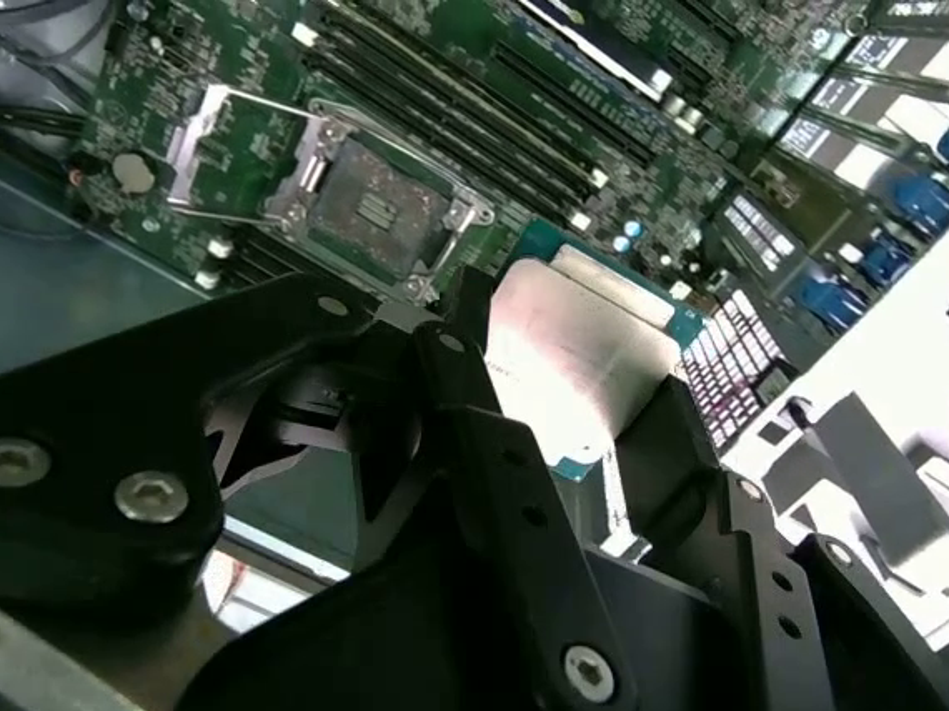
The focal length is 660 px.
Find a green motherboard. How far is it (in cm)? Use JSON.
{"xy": [377, 142], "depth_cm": 32.1}
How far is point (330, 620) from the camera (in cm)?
6.6
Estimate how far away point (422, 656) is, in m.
0.07
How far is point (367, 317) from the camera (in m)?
0.11
